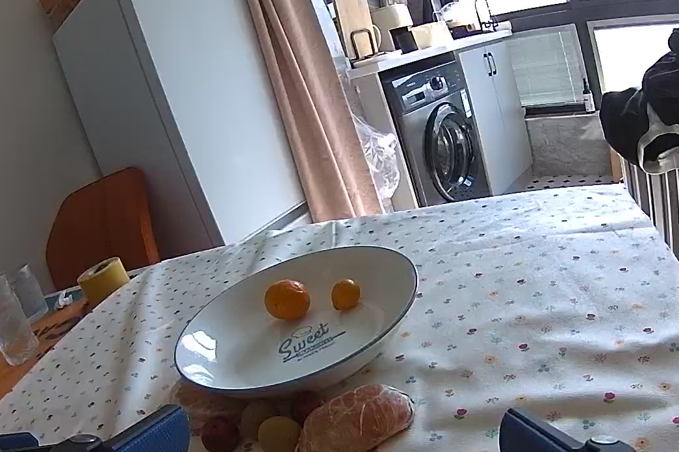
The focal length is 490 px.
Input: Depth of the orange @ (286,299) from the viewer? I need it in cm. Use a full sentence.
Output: From where the picture was taken, the orange @ (286,299) is about 41.7 centimeters away.
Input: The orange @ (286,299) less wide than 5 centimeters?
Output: yes
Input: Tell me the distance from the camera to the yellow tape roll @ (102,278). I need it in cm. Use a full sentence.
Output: Along the camera's viewing axis, the yellow tape roll @ (102,278) is 68.9 centimeters out.
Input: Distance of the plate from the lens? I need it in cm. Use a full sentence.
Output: Relative to the camera, the plate sits at a depth of 41.8 centimeters.
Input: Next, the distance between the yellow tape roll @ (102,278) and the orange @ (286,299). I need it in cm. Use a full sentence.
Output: The actual distance between the yellow tape roll @ (102,278) and the orange @ (286,299) is close to 42.5 centimeters.
